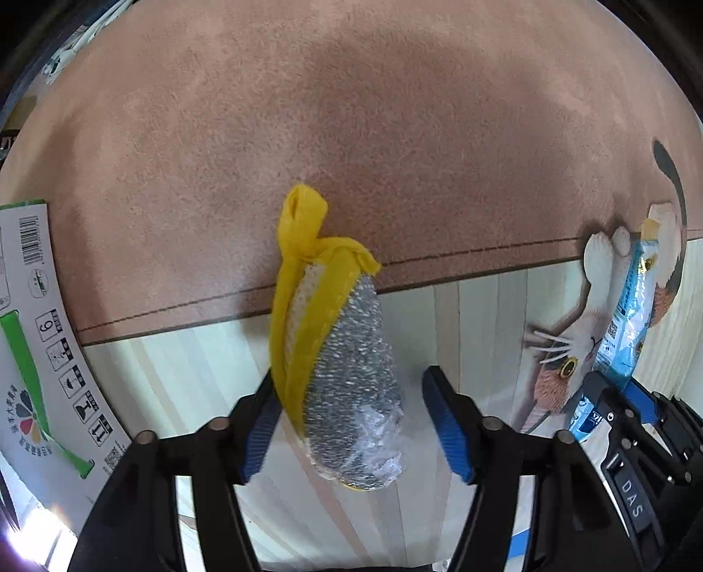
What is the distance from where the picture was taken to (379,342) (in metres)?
0.089

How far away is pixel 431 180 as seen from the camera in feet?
0.315

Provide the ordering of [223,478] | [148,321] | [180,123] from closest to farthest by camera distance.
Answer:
[223,478], [180,123], [148,321]

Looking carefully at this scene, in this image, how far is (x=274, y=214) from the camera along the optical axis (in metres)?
0.098

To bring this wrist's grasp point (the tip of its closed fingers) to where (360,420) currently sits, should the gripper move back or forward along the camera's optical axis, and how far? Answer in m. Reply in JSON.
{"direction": "back", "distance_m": 0.042}

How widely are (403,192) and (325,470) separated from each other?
0.373 ft

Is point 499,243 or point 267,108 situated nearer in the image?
point 267,108

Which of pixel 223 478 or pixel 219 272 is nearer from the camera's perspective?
pixel 223 478

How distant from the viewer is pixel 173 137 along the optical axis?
80mm

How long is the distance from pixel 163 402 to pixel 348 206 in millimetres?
154

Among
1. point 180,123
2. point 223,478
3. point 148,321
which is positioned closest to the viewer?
point 223,478

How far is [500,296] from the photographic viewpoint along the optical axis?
116mm

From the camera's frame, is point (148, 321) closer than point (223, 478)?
No

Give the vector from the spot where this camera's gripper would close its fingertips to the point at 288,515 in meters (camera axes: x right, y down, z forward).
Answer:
(-0.055, 0.151, 0.039)

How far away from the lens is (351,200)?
0.098 meters

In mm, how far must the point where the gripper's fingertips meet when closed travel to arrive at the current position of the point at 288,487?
112

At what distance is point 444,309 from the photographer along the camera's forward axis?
0.381ft

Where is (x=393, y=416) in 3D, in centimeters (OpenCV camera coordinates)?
(1.5, 4.5, 9.5)

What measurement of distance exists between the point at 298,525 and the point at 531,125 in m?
0.330

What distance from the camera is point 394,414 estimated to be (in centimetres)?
9.6

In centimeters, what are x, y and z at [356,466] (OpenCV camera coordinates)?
(0.1, 6.6, 9.0)

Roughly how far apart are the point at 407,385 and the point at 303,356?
0.223 feet

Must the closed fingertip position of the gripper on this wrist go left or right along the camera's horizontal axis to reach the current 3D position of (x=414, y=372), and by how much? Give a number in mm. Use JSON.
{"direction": "right", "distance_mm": 30}

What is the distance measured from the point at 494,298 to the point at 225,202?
0.414 ft

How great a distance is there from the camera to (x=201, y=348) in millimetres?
113

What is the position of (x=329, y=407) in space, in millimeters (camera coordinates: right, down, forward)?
(-8, 37, 86)
